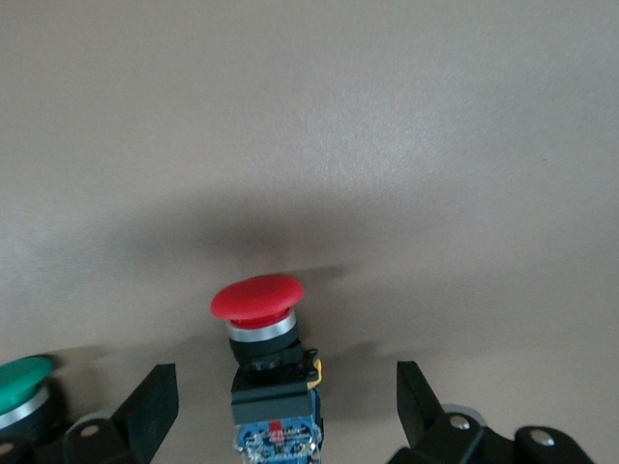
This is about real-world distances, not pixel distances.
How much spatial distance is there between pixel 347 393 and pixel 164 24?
194 mm

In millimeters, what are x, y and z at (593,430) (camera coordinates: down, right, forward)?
(98, 140, 185)

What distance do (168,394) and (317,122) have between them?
129mm

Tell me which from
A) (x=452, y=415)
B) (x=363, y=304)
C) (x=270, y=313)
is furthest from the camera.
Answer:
(x=363, y=304)

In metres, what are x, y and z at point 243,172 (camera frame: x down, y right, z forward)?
(-0.028, -0.032, 0.173)

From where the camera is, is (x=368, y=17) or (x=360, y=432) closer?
(x=368, y=17)

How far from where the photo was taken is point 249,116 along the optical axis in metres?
0.17

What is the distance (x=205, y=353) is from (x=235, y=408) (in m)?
0.04

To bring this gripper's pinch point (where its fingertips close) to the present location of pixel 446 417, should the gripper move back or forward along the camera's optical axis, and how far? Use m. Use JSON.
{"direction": "back", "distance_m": 0.056}

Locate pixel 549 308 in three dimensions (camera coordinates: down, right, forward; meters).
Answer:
(0.036, 0.114, 0.178)

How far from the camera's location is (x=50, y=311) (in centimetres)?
18.3

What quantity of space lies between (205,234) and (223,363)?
0.07 meters

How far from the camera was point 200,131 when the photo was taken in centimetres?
17.1

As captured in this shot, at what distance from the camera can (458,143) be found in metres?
0.17

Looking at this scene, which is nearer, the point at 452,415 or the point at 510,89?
the point at 452,415

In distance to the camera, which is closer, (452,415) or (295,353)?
(452,415)

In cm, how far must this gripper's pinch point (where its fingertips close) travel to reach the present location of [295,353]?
0.8

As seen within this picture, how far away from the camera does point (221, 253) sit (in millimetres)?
178

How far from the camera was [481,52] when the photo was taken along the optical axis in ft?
0.54

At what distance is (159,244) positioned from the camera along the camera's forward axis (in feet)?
0.58

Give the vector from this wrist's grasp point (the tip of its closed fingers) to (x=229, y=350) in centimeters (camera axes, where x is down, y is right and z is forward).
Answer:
(-0.2, -3.0, 2.1)

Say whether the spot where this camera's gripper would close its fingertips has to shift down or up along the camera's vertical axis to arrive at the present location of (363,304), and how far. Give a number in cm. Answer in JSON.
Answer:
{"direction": "up", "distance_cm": 2.5}

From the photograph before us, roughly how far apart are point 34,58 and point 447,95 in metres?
0.19

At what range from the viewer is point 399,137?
0.558 feet

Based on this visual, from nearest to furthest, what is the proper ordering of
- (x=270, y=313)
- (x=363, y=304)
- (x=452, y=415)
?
(x=452, y=415), (x=270, y=313), (x=363, y=304)

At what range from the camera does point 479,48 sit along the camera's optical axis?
0.540 ft

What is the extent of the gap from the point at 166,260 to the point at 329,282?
3.09 inches
